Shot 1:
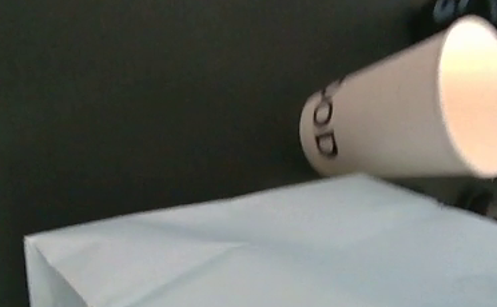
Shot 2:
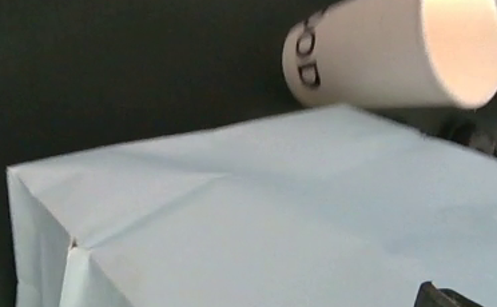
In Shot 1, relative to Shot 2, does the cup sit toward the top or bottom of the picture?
bottom

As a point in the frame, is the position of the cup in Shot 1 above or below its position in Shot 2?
below

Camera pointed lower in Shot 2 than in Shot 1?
yes

